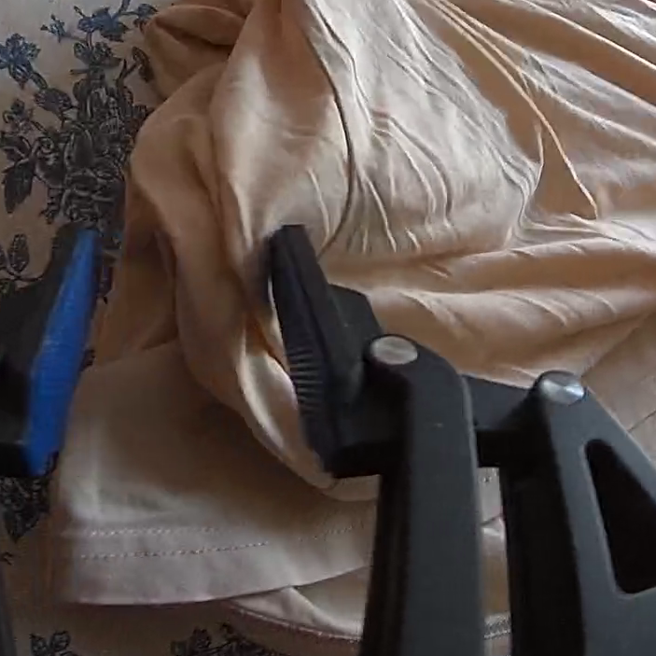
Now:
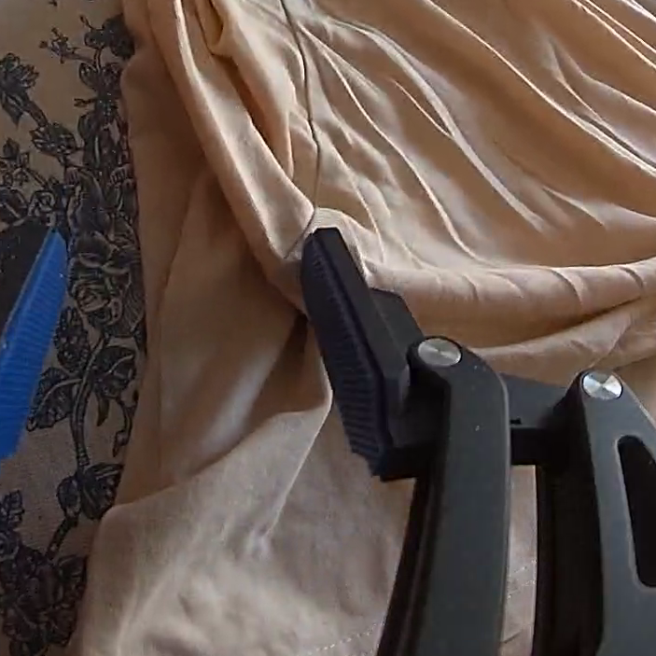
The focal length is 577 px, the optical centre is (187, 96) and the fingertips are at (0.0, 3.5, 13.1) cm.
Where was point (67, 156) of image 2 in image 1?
[64, 112]
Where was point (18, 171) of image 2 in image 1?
[23, 123]
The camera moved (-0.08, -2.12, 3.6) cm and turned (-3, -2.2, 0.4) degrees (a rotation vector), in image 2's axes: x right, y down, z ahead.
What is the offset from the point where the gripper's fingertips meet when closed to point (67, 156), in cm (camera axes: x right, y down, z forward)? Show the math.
In image 1: (64, 112)
Lens distortion: small
Without the rotation = (64, 112) rotated by (3, 2.2, -0.4) degrees = (87, 83)
Shift in y = 83 − 156 = -73 px
Pixels from centre = 83 − 96 = -13 px
Depth = (focal length × move down − pixels from centre × move ahead) / shift = (577 × (-2.12) − (-13) × 3.6) / (-73) = (-1223.24 − (-46.8)) / (-73) = -1176.44 / (-73) = 16.1 cm
Right of the camera = (x − centre x) × depth / focal length = (67 − 187) × 16.1 / 577 = -3.3 cm
Down from the camera = (y − centre y) × depth / focal length = (156 − 96) × 16.1 / 577 = 1.7 cm
From the fingertips = (right, down, depth) − fingertips = (-3.3, 1.7, 16.1) − (0.0, 3.5, 13.1) = (-3.3, -1.8, 3.0) cm
Between the fingers? no
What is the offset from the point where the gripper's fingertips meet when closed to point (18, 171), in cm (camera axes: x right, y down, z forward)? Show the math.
In image 1: (23, 123)
Lens distortion: small
Without the rotation = (23, 123) rotated by (3, 2.2, -0.4) degrees = (47, 94)
Shift in y = 94 − 171 = -77 px
Pixels from centre = 94 − 96 = -2 px
Depth = (focal length × move down − pixels from centre × move ahead) / shift = (577 × (-2.12) − (-2) × 3.6) / (-77) = (-1223.24 − (-7.2)) / (-77) = -1216.04 / (-77) = 15.8 cm
Right of the camera ≈ -4.8 cm
Down from the camera ≈ 2.1 cm
From the fingertips = (right, down, depth) − fingertips = (-4.8, 2.1, 15.8) − (0.0, 3.5, 13.1) = (-4.8, -1.4, 2.7) cm
Between the fingers? no
